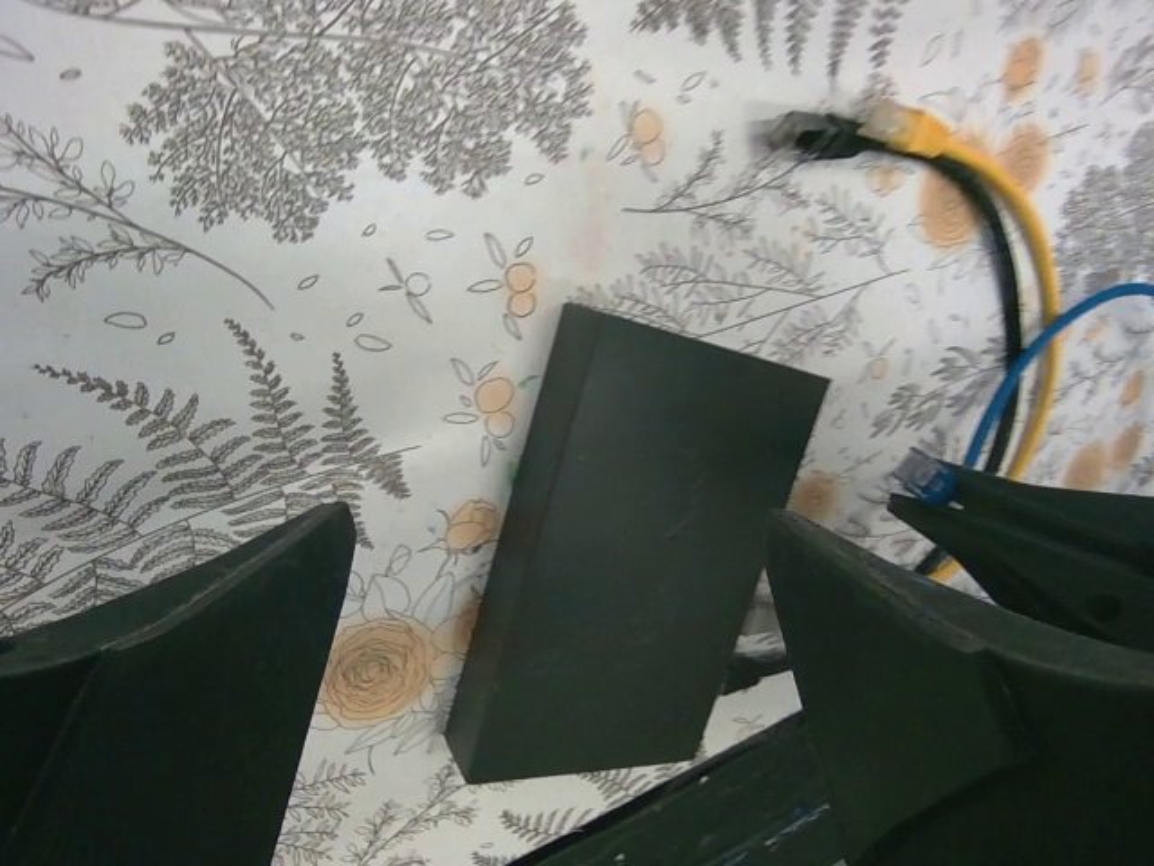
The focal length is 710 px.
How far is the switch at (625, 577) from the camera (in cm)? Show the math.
True size ~ 15.5 cm
Opposite edges: (568, 772), (696, 342)
Apparent size = sqrt((696 - 568)**2 + (772 - 342)**2) = 449 px
Depth = focal length * true size / apparent size = 710 * 15.5 / 449 = 24.5 cm
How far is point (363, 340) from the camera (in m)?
0.197
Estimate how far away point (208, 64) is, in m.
0.162
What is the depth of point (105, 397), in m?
0.173
